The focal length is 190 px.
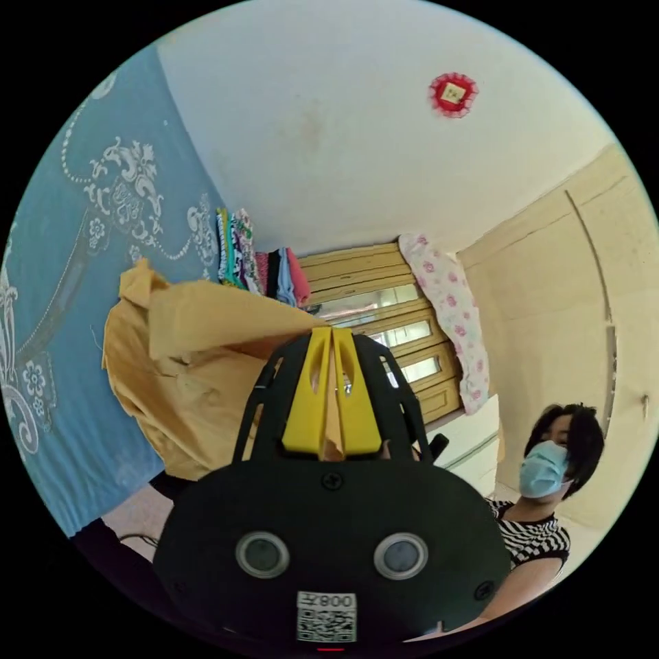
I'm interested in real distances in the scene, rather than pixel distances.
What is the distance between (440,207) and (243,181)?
5.303 ft

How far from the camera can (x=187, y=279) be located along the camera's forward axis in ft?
1.544

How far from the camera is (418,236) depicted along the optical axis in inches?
72.00

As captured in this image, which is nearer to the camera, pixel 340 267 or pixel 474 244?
pixel 340 267

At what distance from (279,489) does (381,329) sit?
5.936 ft

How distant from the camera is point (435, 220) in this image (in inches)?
62.17

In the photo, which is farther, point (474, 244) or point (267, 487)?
point (474, 244)

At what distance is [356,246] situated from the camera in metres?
1.861

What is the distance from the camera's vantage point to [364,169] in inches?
34.58

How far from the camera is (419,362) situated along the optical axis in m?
1.772

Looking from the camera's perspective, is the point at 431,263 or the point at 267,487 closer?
the point at 267,487

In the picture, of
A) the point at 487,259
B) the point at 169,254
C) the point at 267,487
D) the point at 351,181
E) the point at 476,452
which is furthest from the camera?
the point at 487,259

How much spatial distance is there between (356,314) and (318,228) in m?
0.830

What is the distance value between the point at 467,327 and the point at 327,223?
1.677 metres

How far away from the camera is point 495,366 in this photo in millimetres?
2336

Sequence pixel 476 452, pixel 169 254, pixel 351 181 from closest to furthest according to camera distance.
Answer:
pixel 169 254, pixel 351 181, pixel 476 452

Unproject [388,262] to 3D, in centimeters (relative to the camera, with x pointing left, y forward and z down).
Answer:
(-56.7, 182.1, -74.3)

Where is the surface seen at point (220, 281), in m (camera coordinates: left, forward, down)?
(0.479, 0.716, -0.233)

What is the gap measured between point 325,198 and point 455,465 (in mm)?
2780

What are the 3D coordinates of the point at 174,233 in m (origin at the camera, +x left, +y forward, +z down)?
(0.458, 0.391, -0.294)

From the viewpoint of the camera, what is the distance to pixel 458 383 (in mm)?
1751

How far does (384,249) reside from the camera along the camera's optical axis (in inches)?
72.49

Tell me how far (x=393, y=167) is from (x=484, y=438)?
275.8cm
